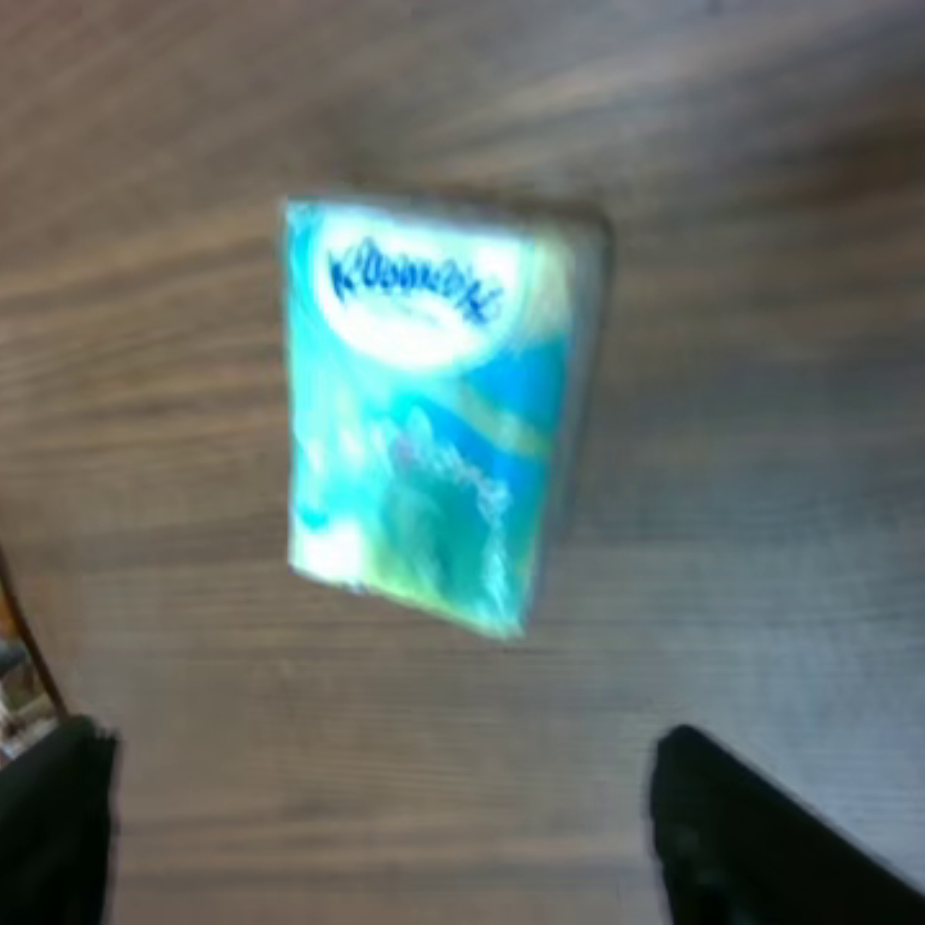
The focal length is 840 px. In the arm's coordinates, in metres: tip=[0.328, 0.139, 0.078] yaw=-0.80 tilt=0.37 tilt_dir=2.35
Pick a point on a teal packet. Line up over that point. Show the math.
Teal packet: pixel (443, 294)
Going straight down, the gripper lands at: (526, 529)
Error right in the image ≈ -0.016 m
Error up in the image ≈ 0.039 m
Image right, in the arm's axes = (cos(yaw), sin(yaw)) = (cos(-0.80), sin(-0.80)) = (0.697, -0.717)
Image up, in the arm's axes = (-sin(yaw), cos(yaw)) = (0.717, 0.697)
Move = error right × image right + error up × image up = -0.016 × (0.697, -0.717) + 0.039 × (0.717, 0.697) = (0.017, 0.039) m
Goal = tip + move = (0.328, 0.139) + (0.017, 0.039) = (0.345, 0.178) m
Length of the move = √(0.017² + 0.039²) = 0.043 m
Lined up before the move (within 0.02 m)? 0.043 ≥ 0.02, so no
